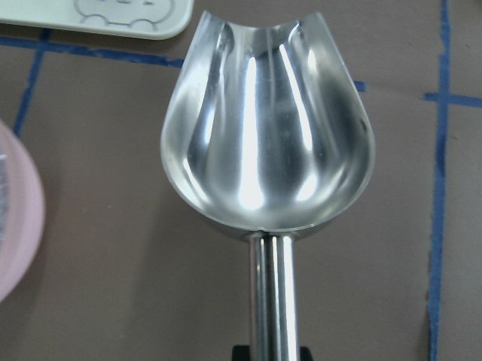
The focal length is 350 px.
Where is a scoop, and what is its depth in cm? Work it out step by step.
Pixel: (268, 142)
Edge pixels: (197, 210), (371, 131)
Span in pixels = sqrt((371 - 197)^2 + (210 - 131)^2) = 191 px
Real span: about 9.3 cm
Depth = focal length * real span / span in pixels = 350 * 9.3 / 191 = 17.0 cm
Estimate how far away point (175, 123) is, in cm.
16.3
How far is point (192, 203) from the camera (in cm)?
15.2
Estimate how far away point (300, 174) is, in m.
0.167
